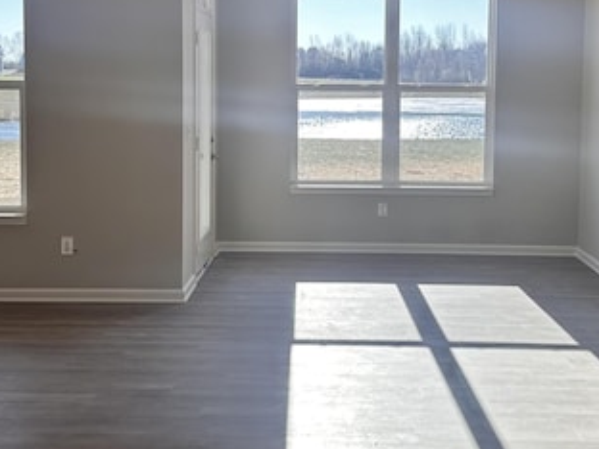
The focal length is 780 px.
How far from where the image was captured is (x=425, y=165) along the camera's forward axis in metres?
6.60

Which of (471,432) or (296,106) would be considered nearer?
(471,432)

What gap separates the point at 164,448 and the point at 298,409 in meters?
0.63

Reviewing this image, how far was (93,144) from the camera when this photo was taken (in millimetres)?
5011

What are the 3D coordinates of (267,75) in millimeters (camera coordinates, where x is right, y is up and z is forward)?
(-265, 1253, 6483)

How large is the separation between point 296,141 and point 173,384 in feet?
10.6

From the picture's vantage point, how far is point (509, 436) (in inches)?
127

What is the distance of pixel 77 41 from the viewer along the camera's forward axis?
4.90 m

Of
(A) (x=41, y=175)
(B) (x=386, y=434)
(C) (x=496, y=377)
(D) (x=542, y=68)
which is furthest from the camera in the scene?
(D) (x=542, y=68)

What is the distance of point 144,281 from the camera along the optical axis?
5148mm

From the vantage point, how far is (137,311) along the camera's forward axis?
4930mm

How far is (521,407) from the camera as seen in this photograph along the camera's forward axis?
11.5 feet

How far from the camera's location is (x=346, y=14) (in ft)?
21.1

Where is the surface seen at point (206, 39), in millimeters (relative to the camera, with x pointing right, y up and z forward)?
(-713, 1423, 5903)

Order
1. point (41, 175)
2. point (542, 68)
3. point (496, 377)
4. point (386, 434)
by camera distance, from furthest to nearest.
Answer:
point (542, 68)
point (41, 175)
point (496, 377)
point (386, 434)

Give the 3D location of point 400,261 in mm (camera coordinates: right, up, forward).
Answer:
(807, -289, 6265)

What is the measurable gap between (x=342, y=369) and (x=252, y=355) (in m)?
0.50

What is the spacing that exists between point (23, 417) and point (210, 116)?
10.6 ft

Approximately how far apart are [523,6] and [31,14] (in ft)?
12.6

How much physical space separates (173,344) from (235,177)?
250 centimetres

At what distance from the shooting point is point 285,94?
21.4 feet

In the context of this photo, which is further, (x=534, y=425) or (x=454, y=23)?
(x=454, y=23)

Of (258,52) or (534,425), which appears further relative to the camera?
(258,52)
